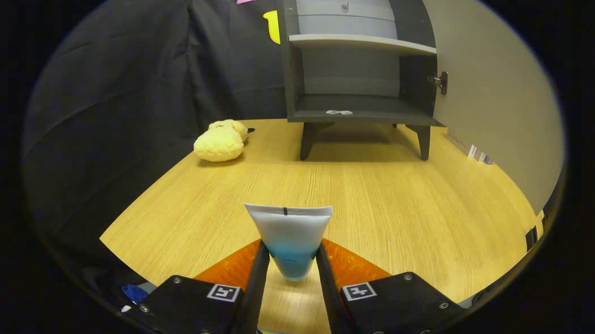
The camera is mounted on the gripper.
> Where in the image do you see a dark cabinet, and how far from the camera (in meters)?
(x=352, y=64), 0.15 metres
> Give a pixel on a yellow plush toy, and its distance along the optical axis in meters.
(x=221, y=141), 0.14 metres
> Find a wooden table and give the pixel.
(x=381, y=207)
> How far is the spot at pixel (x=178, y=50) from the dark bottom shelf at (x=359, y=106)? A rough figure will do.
0.30 metres
